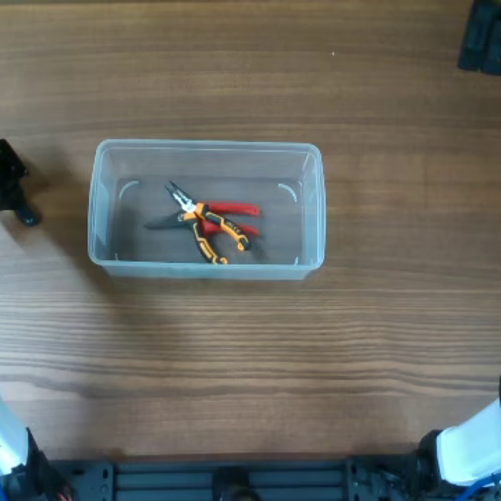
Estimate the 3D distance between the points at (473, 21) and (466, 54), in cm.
3.3
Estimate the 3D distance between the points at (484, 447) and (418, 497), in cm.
17.6
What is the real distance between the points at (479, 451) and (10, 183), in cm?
64.3
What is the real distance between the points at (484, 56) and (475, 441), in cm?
37.5
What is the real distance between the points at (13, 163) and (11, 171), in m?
0.012
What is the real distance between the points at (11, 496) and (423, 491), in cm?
46.6
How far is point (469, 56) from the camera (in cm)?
65.1
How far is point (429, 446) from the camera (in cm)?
71.4
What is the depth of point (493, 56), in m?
0.621
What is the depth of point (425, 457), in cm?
70.8
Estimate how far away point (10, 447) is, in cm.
65.7
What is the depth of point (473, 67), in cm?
65.4
